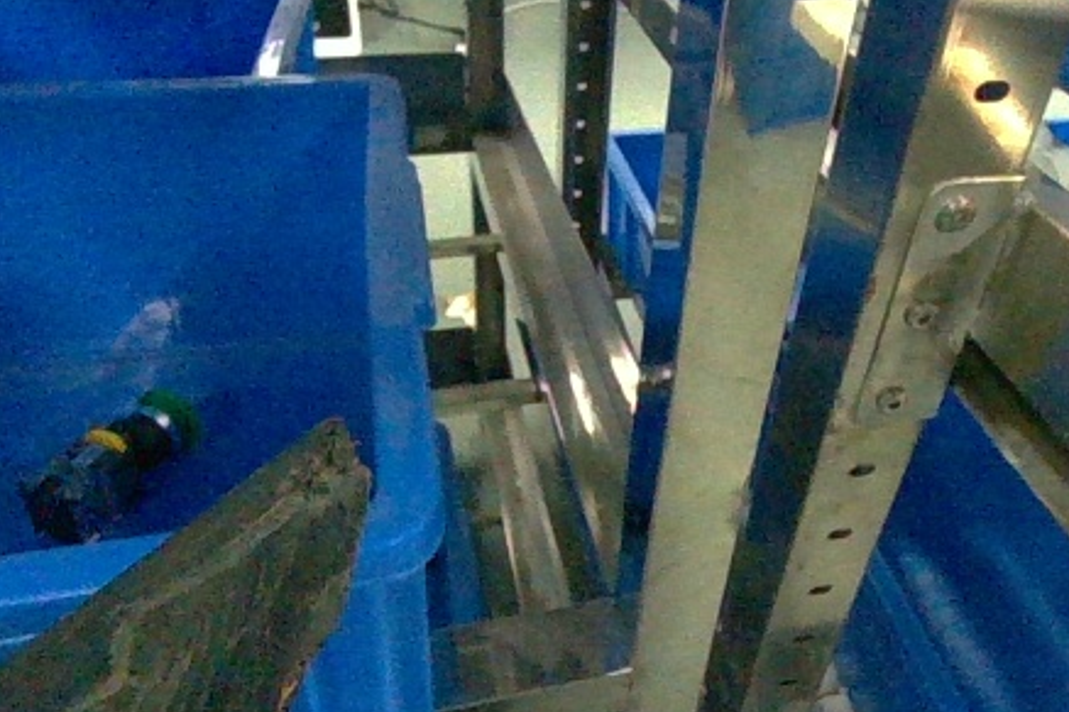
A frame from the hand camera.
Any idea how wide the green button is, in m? 0.041 m
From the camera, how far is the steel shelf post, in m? 0.345 m
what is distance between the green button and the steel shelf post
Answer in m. 0.400 m
